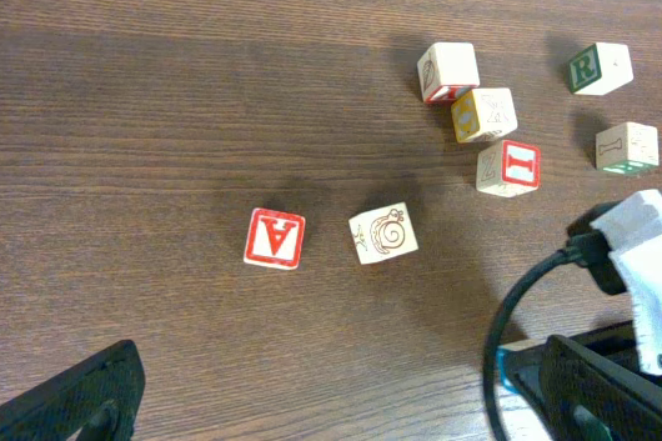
<question>How far away does the snail-printed cube at (381, 227) sit from the point where this was shot in millimeters? Reply in plain English.</question>
<answer>Roughly 244 mm.</answer>
<question>What gripper opening do I need for the snail-printed cube at (381, 227) in millimeters? Reply in plain English.</question>
<answer>My estimate is 38 mm.</answer>
